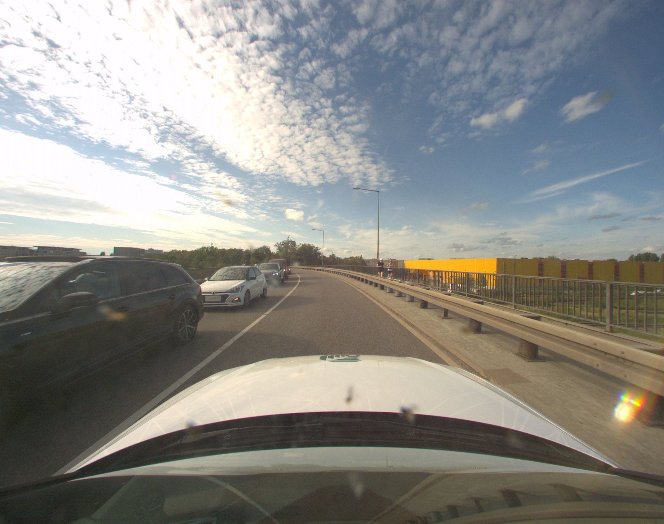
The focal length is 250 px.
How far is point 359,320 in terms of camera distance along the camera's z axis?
6.49 metres

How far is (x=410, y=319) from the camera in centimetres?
625

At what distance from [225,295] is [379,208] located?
63.6ft

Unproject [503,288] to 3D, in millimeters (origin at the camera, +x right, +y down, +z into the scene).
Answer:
(5346, 885, 7955)

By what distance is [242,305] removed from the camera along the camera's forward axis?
27.6 feet

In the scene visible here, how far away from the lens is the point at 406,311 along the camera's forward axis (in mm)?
7229

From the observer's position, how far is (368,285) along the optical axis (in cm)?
1514

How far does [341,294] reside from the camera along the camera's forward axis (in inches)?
466

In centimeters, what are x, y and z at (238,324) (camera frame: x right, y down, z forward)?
(-249, 159, 629)

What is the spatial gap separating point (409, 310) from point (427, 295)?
878 millimetres

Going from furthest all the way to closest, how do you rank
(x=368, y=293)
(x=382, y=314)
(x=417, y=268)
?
(x=417, y=268), (x=368, y=293), (x=382, y=314)

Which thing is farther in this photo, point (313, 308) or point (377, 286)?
point (377, 286)

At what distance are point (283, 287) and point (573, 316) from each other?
13.3 m

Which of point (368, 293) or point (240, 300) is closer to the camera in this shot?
point (240, 300)

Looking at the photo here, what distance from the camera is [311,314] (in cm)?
737

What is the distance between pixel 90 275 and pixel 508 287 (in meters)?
10.5

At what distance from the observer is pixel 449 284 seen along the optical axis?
11.5m

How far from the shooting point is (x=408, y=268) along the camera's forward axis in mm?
16415

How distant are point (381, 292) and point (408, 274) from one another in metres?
5.50

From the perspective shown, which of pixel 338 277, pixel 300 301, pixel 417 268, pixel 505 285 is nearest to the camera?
pixel 505 285

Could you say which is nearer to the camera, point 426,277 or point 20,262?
point 20,262

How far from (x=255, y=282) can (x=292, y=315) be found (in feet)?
11.2

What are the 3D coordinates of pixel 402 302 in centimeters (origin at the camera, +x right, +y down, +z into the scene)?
(229, 145, 863)
